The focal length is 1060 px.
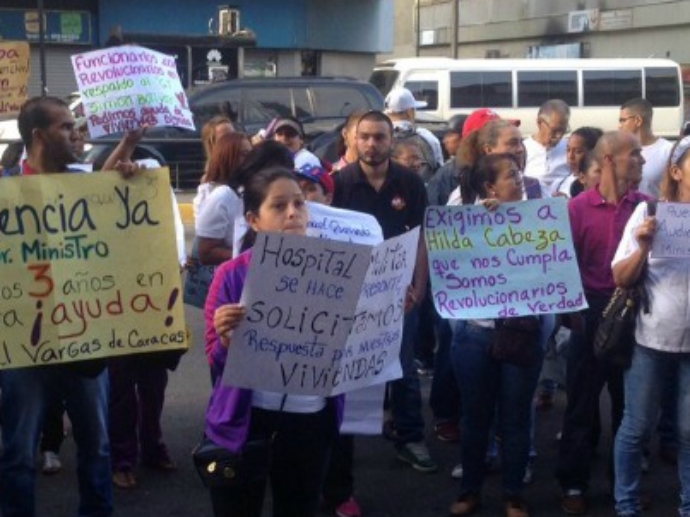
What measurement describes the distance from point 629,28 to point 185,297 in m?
41.5

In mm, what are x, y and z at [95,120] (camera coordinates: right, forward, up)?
(-1305, 5500, 720)

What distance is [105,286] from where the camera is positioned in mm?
4022

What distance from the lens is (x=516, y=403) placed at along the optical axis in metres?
4.82

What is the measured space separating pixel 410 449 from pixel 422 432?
0.38 ft

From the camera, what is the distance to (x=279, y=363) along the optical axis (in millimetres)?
3156

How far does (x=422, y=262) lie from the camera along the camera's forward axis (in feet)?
16.8

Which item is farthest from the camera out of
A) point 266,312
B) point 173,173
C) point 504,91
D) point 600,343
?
point 504,91

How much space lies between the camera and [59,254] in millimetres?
3960

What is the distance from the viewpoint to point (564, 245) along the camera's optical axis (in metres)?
4.82

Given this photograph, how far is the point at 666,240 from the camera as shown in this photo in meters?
4.40

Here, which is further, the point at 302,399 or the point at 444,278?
the point at 444,278

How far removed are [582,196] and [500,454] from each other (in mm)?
1346

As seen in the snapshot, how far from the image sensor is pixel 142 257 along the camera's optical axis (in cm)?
409

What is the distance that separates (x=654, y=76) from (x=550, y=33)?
2190 cm

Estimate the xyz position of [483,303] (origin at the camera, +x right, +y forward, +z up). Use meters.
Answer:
(0.61, 4.74, -0.20)

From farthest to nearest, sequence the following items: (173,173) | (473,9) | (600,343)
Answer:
1. (473,9)
2. (173,173)
3. (600,343)

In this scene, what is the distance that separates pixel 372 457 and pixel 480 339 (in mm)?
1227

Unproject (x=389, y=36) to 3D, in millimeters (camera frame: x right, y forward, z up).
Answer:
(1556, 37701, 7806)

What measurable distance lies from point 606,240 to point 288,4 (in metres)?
29.6

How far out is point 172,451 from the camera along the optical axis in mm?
5696

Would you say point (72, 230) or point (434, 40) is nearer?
point (72, 230)
